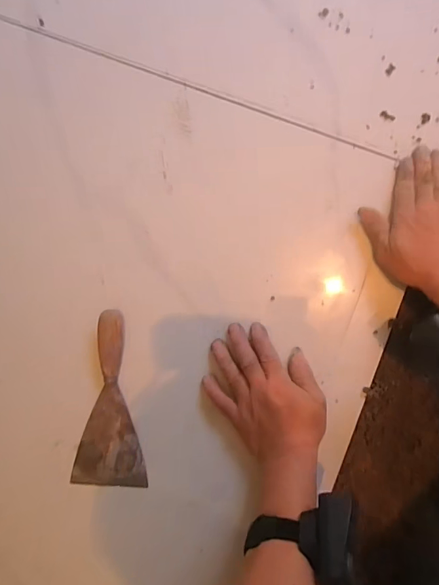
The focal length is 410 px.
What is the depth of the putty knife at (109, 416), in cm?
48.9
